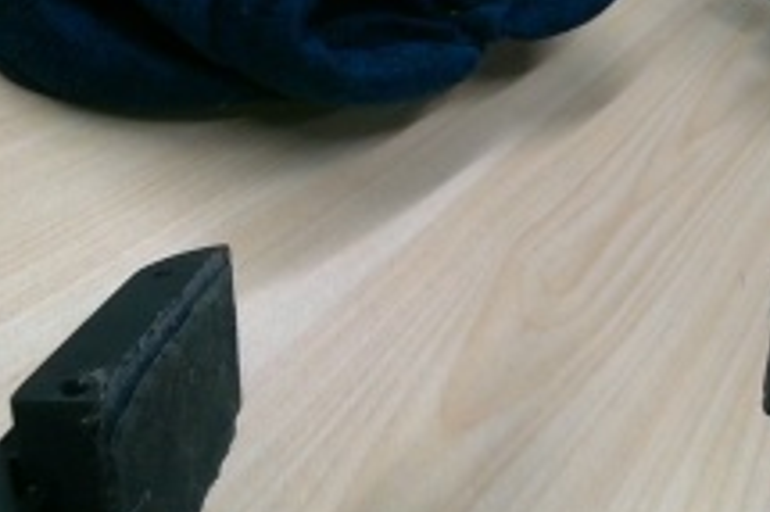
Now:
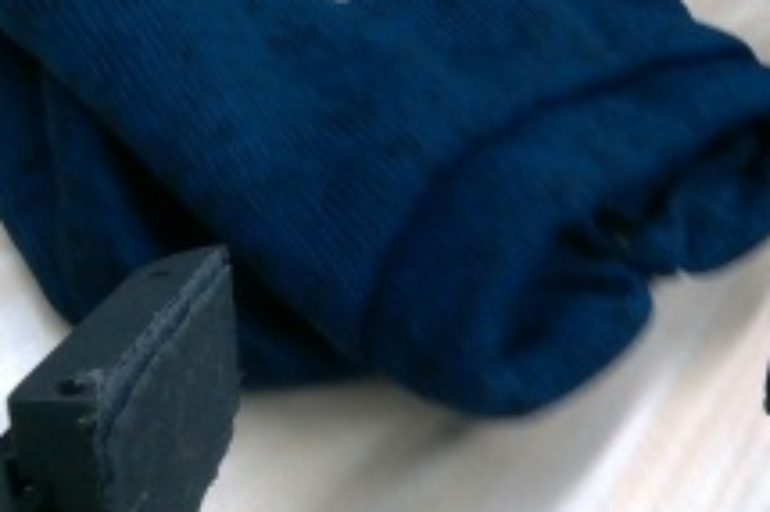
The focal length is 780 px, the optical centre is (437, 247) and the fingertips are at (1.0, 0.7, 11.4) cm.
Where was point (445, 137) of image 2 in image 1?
out of view
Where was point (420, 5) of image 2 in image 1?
out of view
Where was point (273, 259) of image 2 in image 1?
out of view
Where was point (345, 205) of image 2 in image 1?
out of view
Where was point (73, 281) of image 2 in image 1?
out of view
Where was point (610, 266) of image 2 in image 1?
[437, 23]
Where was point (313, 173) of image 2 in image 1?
out of view
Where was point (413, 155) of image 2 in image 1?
out of view
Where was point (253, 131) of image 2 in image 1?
out of view
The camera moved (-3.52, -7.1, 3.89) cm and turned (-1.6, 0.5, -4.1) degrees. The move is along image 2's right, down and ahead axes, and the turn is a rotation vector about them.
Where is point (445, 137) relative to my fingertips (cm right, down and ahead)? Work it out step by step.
In image 1: out of view, so can't triangulate
Depth by eye ≈ 14.7 cm
Right of the camera = (x − centre x) × depth / focal length = (445 − 437) × 14.7 / 780 = 0.2 cm
Down from the camera = (y − centre y) × depth / focal length = (137 − 247) × 14.7 / 780 = -2.1 cm
Offset = (right, down, depth) − fingertips = (0.2, -2.1, 14.7) − (1.0, 0.7, 11.4) = (-0.8, -2.8, 3.3) cm
If I closed now, would that point be between the fingertips? no
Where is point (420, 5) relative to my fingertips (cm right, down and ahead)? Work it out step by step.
In image 1: out of view, so can't triangulate
Depth by eye ≈ 18.4 cm
Right of the camera = (x − centre x) × depth / focal length = (420 − 437) × 18.4 / 780 = -0.4 cm
Down from the camera = (y − centre y) × depth / focal length = (5 − 247) × 18.4 / 780 = -5.7 cm
Offset = (right, down, depth) − fingertips = (-0.4, -5.7, 18.4) − (1.0, 0.7, 11.4) = (-1.4, -6.4, 7.0) cm
If I closed now, would that point be between the fingertips? no
